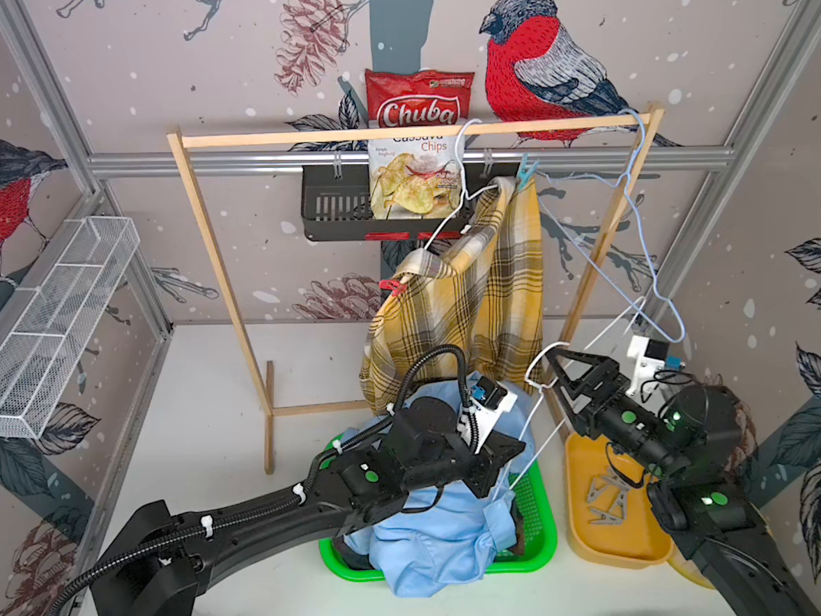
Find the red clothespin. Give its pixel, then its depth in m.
(396, 290), 0.693 m
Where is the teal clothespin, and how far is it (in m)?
(526, 172), 0.795 m
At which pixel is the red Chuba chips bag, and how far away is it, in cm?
(409, 180), 87.3 cm
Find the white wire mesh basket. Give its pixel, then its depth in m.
(11, 404), 0.698 m
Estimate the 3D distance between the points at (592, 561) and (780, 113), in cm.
82.5
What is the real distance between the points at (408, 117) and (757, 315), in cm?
72.6
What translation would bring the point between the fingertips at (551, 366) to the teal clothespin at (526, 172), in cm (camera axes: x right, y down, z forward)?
-0.9, -30.5, 8.8
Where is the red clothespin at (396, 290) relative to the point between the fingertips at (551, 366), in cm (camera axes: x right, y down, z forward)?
-21.6, -10.5, -1.4
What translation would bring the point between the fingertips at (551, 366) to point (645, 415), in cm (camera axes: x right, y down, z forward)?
8.2, 5.9, -9.2
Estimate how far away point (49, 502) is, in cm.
87.2
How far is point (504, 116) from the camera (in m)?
0.930
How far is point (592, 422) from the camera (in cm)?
62.8
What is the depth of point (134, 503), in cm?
94.9
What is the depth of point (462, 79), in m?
0.858
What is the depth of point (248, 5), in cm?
78.6
